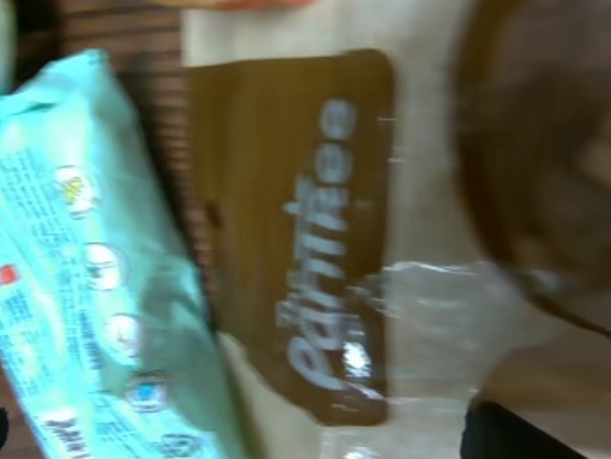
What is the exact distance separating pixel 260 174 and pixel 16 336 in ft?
0.31

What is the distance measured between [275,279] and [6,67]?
0.09 meters

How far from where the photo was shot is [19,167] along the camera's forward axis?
13.3 cm

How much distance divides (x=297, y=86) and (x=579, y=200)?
5.0 centimetres

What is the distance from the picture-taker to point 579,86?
84mm

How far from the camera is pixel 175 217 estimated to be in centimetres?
14.7

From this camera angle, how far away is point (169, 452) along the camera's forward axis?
0.14 meters

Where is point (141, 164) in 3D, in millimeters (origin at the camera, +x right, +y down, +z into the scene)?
(-40, -16, 133)

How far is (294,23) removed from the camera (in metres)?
0.10

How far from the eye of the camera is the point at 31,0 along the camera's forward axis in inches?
5.89

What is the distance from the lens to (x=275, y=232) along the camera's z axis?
11.3cm

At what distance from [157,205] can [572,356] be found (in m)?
0.09

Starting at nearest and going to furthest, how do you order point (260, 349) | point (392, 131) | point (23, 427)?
point (392, 131) < point (260, 349) < point (23, 427)

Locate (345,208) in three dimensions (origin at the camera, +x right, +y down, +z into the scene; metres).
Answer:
(0.007, -0.004, 0.098)

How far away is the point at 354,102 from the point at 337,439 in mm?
67

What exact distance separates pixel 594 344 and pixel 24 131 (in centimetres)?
12.6

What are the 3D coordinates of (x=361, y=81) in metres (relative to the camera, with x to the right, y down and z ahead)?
(0.009, -0.025, 0.094)

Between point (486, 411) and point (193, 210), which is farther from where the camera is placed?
point (193, 210)

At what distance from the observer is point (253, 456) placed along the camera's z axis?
0.14 metres

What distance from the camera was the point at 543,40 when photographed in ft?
0.28

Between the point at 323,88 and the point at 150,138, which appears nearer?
the point at 323,88

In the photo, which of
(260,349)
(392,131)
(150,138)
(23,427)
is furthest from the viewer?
(23,427)

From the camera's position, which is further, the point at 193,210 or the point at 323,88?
the point at 193,210
